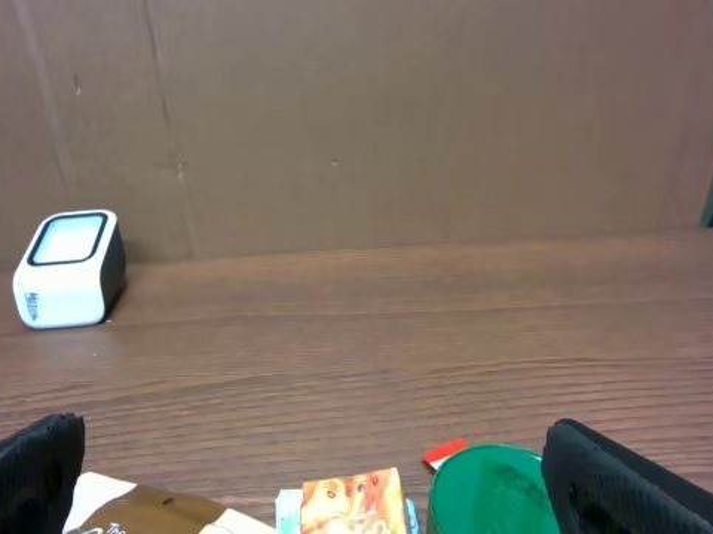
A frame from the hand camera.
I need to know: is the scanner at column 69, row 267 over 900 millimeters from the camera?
no
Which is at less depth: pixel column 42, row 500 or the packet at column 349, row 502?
pixel column 42, row 500
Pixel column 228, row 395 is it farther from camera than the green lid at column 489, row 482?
yes
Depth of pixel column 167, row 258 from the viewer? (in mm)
roughly 628 millimeters
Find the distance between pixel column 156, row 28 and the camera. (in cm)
roughly 51.1 centimeters
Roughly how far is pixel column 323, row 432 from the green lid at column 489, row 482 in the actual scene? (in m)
roughly 0.161 meters
